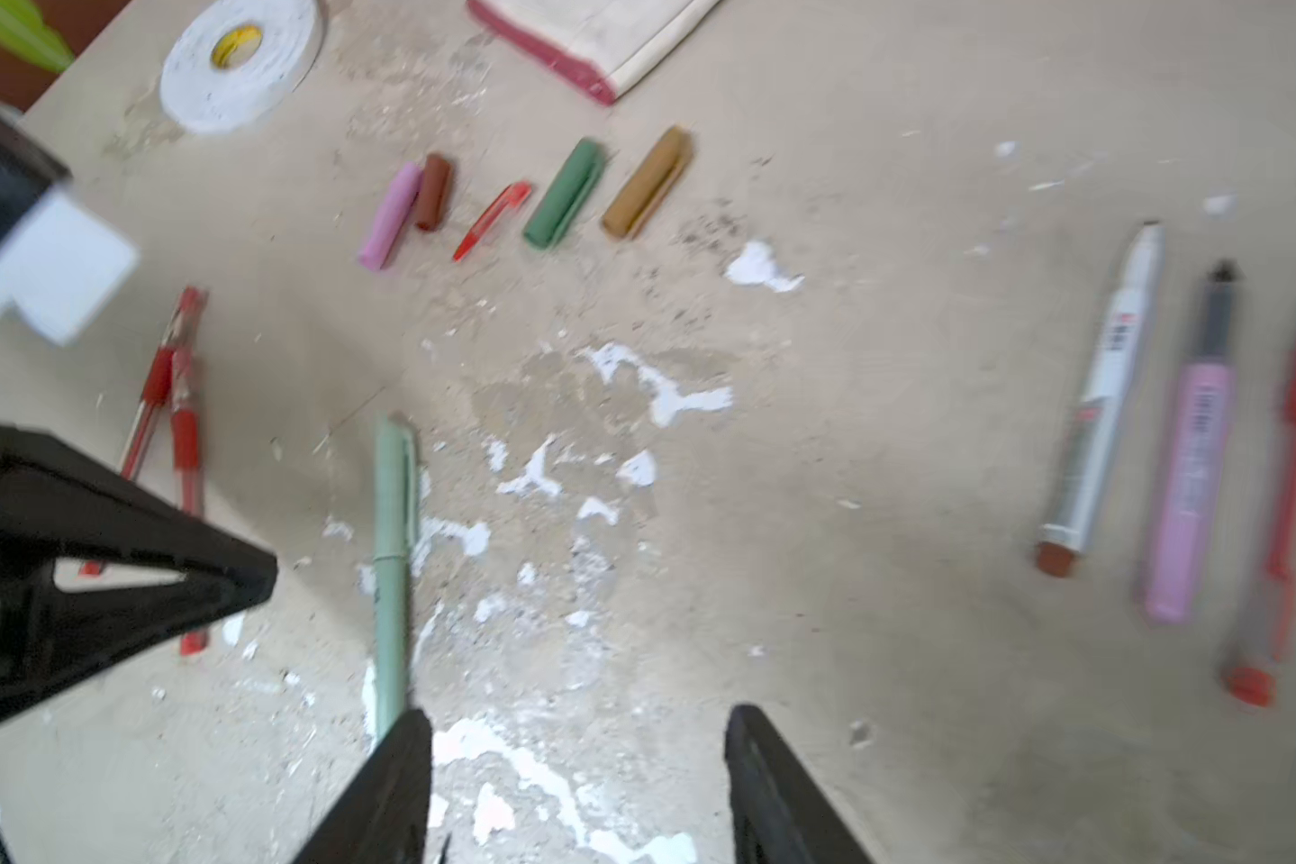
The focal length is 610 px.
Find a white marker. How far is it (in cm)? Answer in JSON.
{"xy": [1103, 395], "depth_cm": 20.3}
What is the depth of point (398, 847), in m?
0.076
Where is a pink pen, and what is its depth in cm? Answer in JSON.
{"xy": [1194, 458], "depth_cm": 18.9}
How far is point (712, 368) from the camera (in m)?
0.252
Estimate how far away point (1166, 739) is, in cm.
17.6
